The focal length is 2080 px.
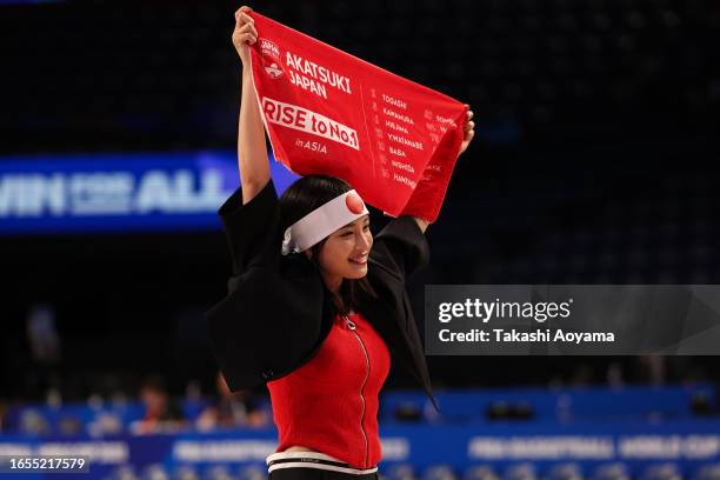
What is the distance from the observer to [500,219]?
25919 millimetres

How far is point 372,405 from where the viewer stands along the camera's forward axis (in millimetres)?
5599

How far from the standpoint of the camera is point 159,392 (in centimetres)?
1785

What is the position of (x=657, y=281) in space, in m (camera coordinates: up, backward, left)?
(-0.43, -21.36, -3.05)

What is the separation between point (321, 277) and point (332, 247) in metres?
0.15

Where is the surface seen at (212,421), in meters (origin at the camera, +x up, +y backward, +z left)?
(-1.35, -15.49, 1.10)

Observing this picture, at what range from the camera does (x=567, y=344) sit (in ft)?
23.3

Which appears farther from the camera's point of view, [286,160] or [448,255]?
[448,255]

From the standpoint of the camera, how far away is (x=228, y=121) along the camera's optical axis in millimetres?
23887

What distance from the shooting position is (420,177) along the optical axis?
6.66 metres

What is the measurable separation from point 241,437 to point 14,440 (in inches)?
60.7

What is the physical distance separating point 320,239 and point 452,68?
64.4 ft

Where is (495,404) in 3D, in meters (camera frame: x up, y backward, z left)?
(-1.23, -15.52, -1.01)

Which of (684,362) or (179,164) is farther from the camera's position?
(179,164)

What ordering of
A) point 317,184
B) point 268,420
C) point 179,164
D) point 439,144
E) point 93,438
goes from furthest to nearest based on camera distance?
point 179,164 > point 268,420 > point 93,438 > point 439,144 > point 317,184

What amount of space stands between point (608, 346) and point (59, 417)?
11971 millimetres

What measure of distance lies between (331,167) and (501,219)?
2006 cm

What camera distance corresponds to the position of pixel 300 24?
2335 cm

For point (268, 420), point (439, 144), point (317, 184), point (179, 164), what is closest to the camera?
point (317, 184)

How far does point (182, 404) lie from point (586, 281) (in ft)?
18.5

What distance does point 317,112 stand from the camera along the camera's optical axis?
6061 millimetres

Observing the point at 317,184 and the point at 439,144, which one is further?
the point at 439,144

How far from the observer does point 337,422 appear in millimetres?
5428
